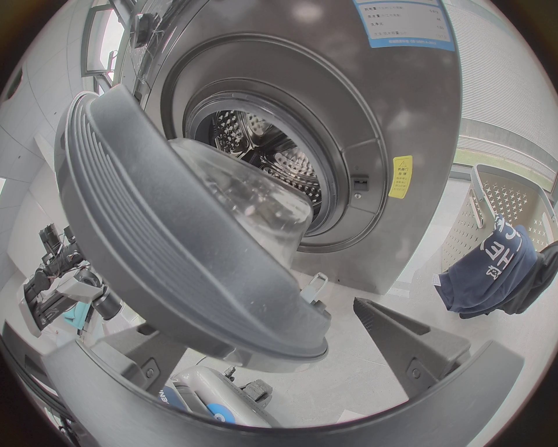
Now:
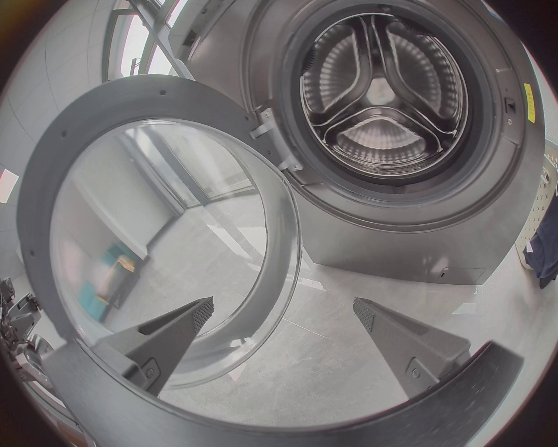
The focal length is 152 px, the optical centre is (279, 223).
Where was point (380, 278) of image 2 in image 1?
[299, 271]
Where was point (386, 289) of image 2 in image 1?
[302, 280]
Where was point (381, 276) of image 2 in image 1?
[298, 270]
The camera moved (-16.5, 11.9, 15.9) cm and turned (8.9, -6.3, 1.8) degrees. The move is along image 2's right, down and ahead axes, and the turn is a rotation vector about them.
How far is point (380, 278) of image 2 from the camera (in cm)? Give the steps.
In image 1: (299, 271)
Lens distortion: too large to triangulate
Depth ≈ 42.3 cm
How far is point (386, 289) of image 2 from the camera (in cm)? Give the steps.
In image 1: (302, 280)
Lens distortion: too large to triangulate
Depth ≈ 38.8 cm
